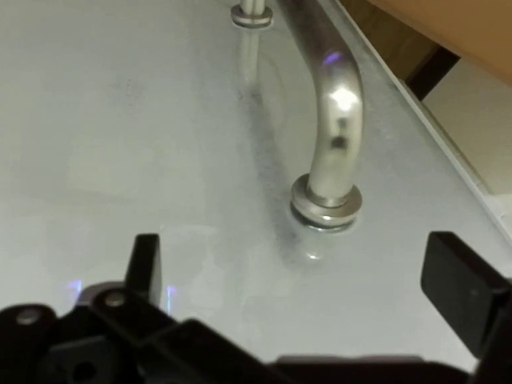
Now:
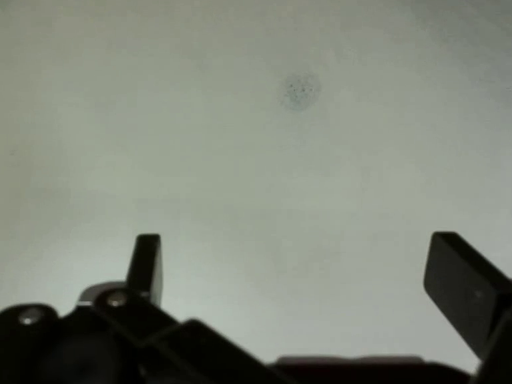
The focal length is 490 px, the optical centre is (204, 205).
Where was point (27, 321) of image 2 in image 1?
on the gripper
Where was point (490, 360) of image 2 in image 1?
on the gripper
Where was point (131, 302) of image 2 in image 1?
on the gripper
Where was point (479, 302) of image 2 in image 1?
on the gripper
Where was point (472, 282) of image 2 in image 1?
on the gripper
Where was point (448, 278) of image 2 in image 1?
on the gripper
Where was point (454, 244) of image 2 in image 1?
on the gripper
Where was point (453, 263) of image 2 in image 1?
on the gripper
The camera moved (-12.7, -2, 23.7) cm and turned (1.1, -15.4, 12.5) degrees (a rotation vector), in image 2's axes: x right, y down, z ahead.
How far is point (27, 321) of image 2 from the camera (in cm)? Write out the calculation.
Match in image 1: it moves with the camera, so can't triangulate
Depth by eye ≈ 10.7 cm
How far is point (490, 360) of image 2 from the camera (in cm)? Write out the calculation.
Match in image 1: it moves with the camera, so can't triangulate
Depth by eye ≈ 8.7 cm
